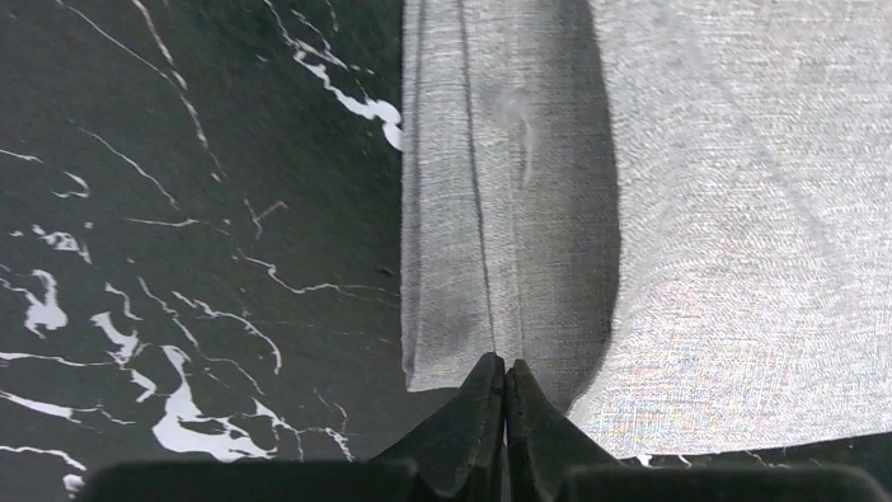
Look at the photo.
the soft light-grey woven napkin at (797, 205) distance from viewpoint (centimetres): 17.0
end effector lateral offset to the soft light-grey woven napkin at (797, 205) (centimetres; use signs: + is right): +9.1
